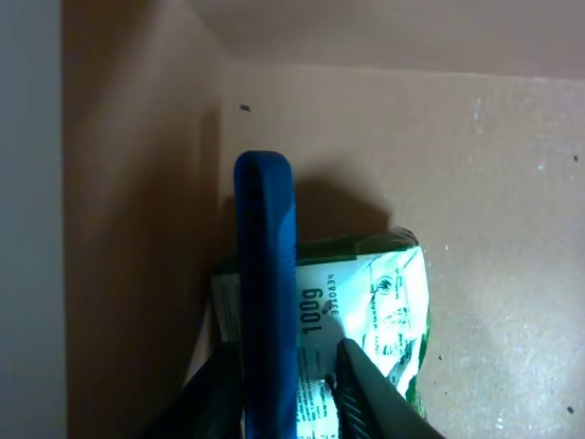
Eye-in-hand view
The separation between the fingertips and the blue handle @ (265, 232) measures 3.3 centimeters.
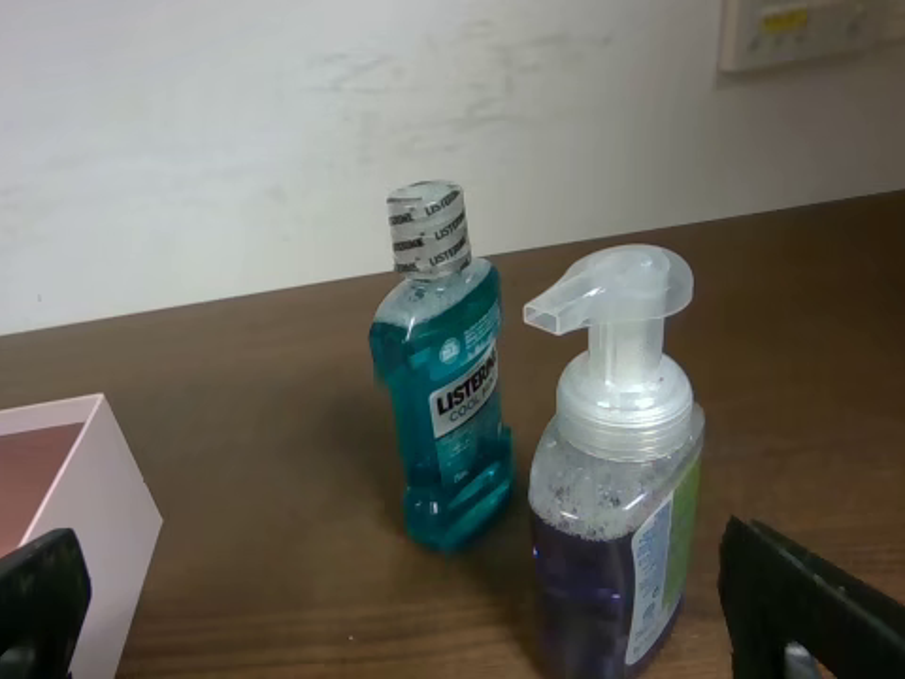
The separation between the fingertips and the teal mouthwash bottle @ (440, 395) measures 17.2 centimeters.
